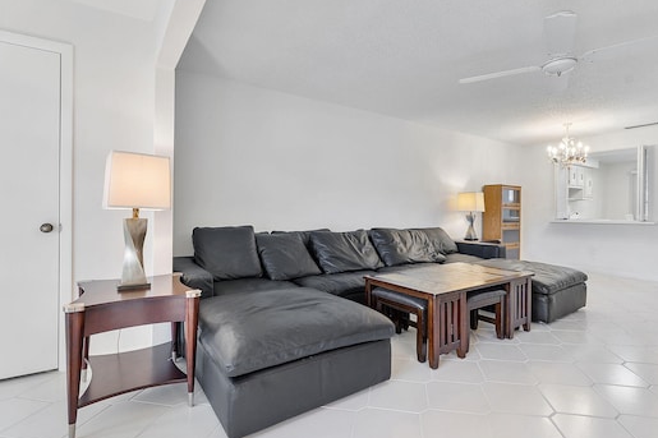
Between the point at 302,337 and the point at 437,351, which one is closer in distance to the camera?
the point at 302,337

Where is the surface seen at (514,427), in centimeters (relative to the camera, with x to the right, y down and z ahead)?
(88, 99, 168)

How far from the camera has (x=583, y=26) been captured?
2.29 m

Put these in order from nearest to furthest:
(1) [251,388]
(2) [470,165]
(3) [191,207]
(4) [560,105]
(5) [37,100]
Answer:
(1) [251,388], (5) [37,100], (3) [191,207], (4) [560,105], (2) [470,165]

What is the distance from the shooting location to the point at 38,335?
224 centimetres

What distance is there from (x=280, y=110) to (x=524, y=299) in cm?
295

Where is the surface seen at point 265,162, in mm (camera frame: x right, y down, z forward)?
(-658, -582, 3702)

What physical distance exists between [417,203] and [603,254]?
3.28 m

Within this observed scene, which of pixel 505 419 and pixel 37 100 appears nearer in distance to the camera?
pixel 505 419

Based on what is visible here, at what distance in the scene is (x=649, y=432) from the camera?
5.32 feet

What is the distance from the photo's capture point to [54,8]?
2.23 meters

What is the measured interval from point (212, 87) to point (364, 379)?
2.84 m

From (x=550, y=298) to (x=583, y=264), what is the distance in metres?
3.53

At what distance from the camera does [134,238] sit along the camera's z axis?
1.93m

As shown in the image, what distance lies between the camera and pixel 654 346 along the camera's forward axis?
2596 millimetres

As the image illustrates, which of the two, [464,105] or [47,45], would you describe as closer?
[47,45]

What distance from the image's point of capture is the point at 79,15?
2302 mm

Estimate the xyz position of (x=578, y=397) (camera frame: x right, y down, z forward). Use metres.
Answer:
(1.37, 0.98, 1.93)

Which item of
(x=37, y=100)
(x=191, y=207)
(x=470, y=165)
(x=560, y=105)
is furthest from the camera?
(x=470, y=165)

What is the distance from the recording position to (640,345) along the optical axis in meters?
2.62

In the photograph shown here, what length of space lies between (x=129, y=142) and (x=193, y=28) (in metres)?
0.87

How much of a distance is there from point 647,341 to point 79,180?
167 inches

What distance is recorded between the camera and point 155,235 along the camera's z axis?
2.46 metres
